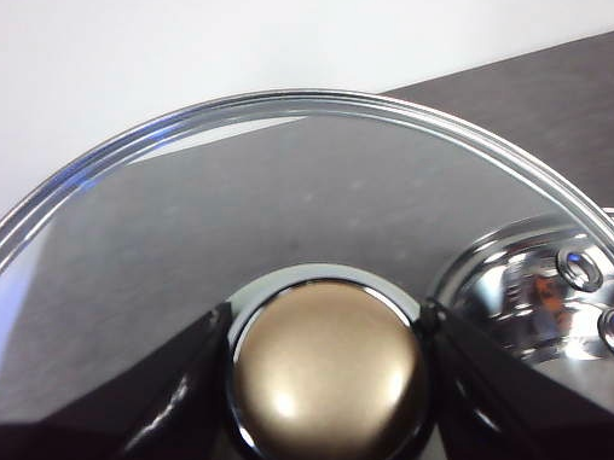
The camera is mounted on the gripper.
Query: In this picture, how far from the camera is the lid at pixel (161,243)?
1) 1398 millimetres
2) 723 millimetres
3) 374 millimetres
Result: 2
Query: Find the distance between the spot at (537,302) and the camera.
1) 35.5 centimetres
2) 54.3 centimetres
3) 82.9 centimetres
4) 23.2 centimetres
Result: 1
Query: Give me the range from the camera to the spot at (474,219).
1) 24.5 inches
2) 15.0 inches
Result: 1
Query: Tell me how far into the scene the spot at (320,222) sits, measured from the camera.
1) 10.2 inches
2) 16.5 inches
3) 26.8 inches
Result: 3
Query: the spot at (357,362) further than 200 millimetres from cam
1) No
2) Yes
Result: 1
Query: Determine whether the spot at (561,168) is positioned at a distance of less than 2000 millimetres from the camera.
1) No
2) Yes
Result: 2
